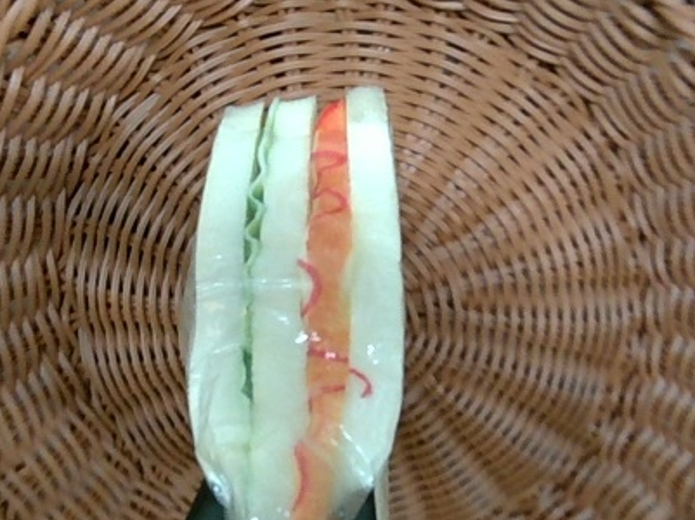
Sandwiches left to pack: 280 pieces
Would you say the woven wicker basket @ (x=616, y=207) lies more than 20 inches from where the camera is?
Nope.
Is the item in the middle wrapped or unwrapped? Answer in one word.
Wrapped
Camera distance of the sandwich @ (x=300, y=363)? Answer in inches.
6 inches.
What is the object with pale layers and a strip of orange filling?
It looks like a sandwich with green and orange fillings.
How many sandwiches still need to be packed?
There are 280 pieces left to pack.
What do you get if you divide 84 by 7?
It comes to 12.
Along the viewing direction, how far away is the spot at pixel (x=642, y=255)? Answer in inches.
10 inches.
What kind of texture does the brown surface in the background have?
It has a woven texture, with thin strands laced over and under each other.
